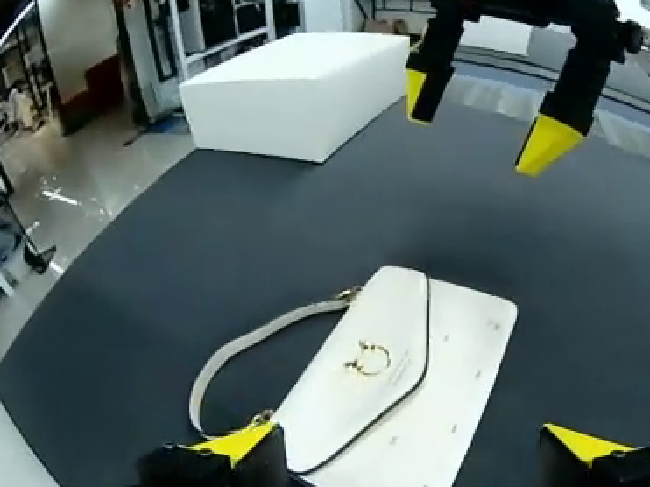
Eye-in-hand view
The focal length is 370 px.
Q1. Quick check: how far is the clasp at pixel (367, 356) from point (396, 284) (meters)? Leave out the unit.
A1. 0.077

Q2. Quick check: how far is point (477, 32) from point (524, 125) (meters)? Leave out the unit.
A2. 0.919

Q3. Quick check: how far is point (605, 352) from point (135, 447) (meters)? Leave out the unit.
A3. 0.477

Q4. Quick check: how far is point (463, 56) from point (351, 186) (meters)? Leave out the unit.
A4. 0.954

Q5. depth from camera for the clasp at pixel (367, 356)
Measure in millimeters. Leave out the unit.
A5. 264

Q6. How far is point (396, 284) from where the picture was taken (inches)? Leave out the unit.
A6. 12.4

